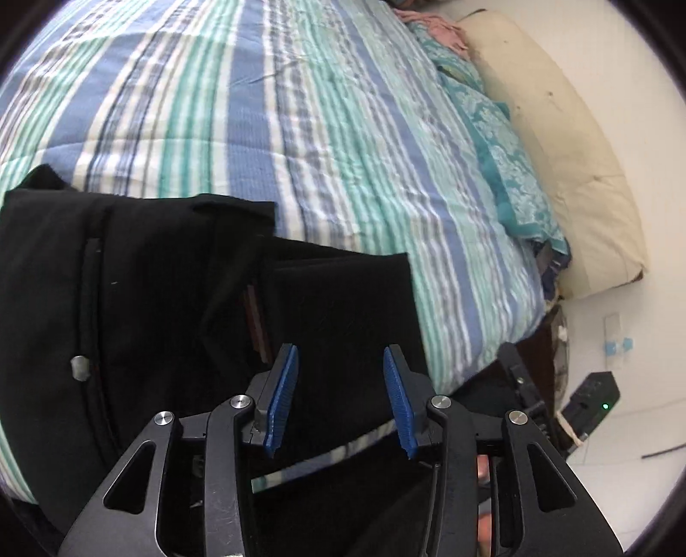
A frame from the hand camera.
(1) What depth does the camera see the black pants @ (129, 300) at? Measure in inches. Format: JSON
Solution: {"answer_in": 5.5}
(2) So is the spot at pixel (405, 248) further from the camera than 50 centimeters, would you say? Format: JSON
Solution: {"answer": false}
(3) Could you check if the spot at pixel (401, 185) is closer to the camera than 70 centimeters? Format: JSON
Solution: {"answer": true}
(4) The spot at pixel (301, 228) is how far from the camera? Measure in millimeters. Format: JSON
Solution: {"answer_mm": 247}
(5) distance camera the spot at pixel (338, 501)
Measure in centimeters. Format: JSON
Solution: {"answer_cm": 21.9}
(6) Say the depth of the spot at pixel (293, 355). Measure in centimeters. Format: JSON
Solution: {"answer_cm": 11.0}
